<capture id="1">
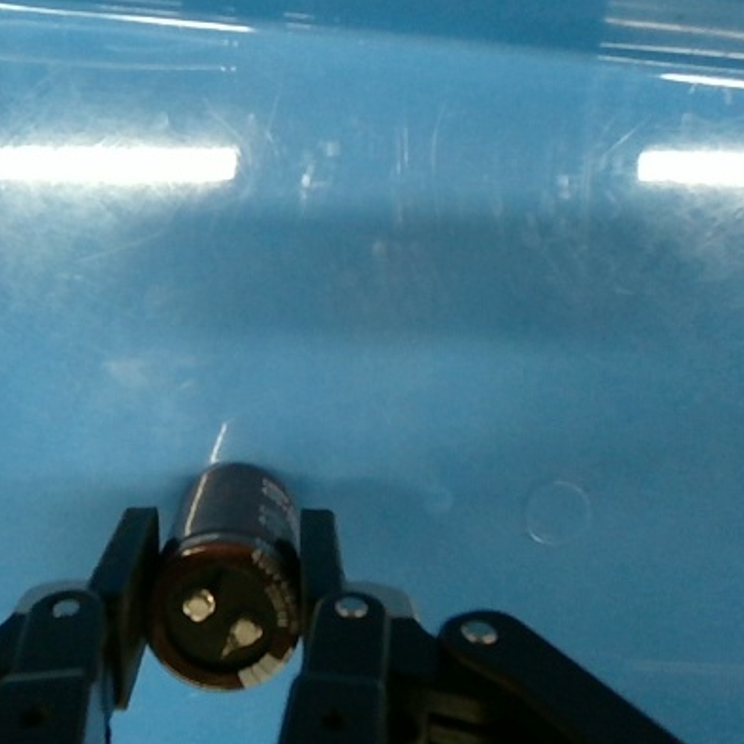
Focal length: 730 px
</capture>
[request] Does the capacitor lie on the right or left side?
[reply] Left.
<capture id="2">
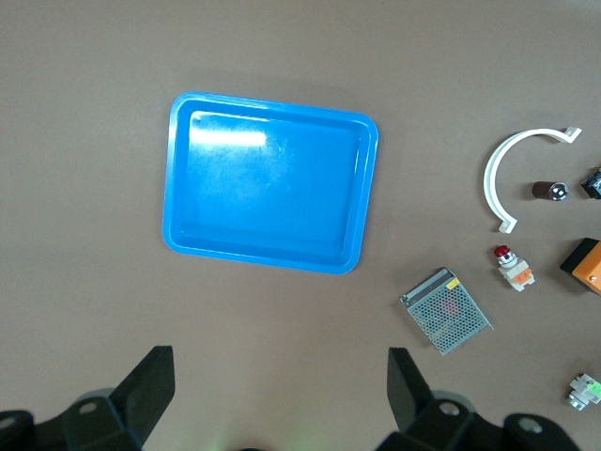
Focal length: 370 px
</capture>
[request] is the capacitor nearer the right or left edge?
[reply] Right.
